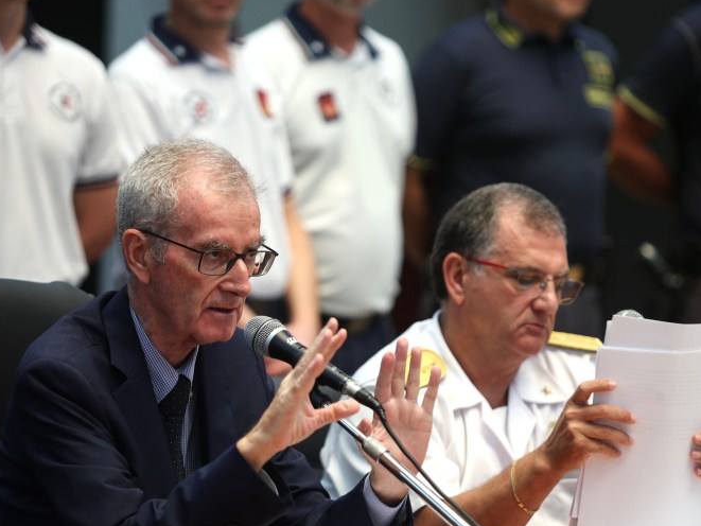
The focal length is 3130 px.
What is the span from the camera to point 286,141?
917cm

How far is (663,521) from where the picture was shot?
5.16 m

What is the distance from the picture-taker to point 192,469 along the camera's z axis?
5108 millimetres

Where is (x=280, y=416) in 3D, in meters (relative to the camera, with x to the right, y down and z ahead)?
(-0.10, 0.21, 4.29)

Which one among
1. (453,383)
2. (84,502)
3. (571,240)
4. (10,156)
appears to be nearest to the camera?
(84,502)

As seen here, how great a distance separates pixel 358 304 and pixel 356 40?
867mm

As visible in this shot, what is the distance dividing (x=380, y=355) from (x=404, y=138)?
3.34 metres

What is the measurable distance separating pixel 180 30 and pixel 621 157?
7.04 feet

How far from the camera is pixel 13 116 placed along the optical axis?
7.61 m

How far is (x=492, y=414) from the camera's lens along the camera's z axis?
647cm

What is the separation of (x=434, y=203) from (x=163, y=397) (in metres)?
4.75

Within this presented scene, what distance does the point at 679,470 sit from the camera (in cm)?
517

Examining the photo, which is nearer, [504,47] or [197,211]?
[197,211]

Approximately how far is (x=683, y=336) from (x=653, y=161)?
17.7 ft

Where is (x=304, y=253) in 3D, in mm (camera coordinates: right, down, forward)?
(-130, -26, 8941)

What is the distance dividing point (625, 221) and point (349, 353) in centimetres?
469

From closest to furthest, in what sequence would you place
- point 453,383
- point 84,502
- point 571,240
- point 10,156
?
point 84,502, point 453,383, point 10,156, point 571,240

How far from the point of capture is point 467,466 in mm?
6311

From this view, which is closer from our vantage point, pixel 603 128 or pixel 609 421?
pixel 609 421

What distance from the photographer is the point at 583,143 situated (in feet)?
31.8

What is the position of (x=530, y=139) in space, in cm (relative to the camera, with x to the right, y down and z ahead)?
(55, -38, 951)

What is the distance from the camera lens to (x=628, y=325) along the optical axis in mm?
5036

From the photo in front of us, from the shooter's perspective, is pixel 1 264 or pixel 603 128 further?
pixel 603 128
